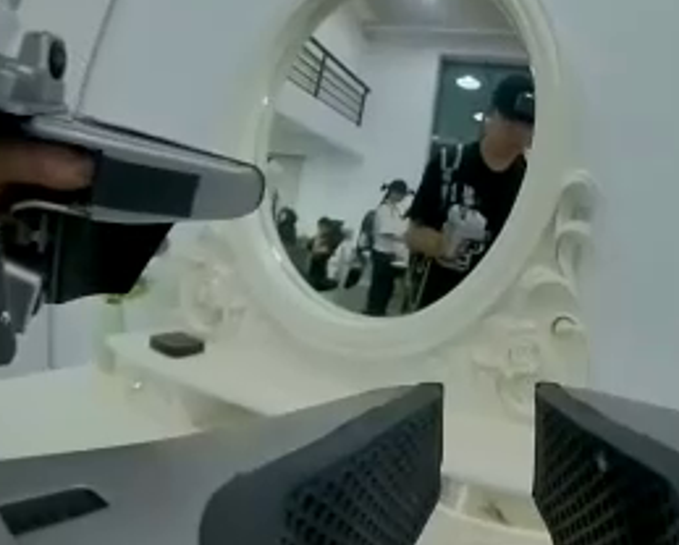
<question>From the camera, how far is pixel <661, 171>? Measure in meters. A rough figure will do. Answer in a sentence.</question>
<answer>Pixel <661, 171> sits 0.35 meters from the camera.</answer>
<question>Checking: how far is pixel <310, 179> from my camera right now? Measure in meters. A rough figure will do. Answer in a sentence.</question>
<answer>The distance from the camera to pixel <310, 179> is 0.63 meters.</answer>
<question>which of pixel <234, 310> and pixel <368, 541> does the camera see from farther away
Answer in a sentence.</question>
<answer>When pixel <234, 310> and pixel <368, 541> are compared by camera distance, the farther is pixel <234, 310>.</answer>
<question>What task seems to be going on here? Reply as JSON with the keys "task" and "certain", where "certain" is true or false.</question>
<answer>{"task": "working at a white dressing table, possibly reaching for something on it", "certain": false}</answer>
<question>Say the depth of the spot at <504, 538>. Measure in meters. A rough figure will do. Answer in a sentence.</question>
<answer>The camera is separated from the spot at <504, 538> by 0.30 meters.</answer>
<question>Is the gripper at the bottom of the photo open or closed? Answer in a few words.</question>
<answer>It is open.</answer>
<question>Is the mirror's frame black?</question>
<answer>No, the mirror's frame is white or cream.</answer>
